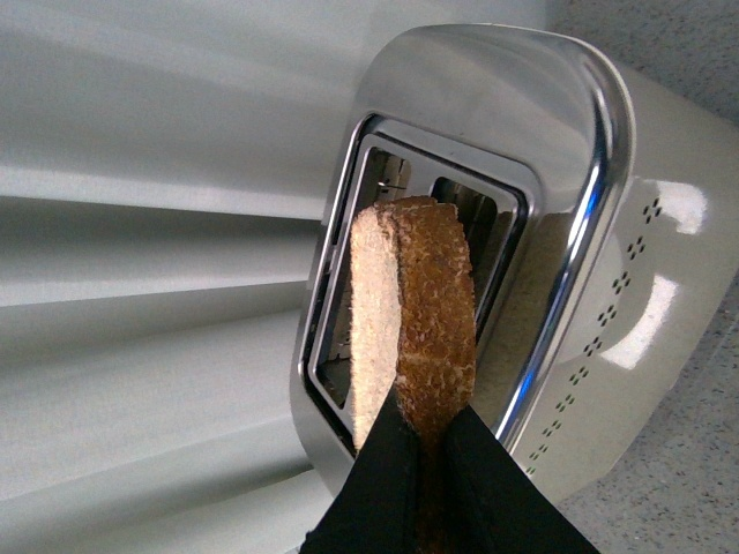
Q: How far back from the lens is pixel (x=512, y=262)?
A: It's 0.159 m away.
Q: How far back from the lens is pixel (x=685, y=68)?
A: It's 0.273 m away.
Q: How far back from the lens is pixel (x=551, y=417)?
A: It's 0.180 m away.
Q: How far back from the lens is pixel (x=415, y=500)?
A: It's 0.066 m away.
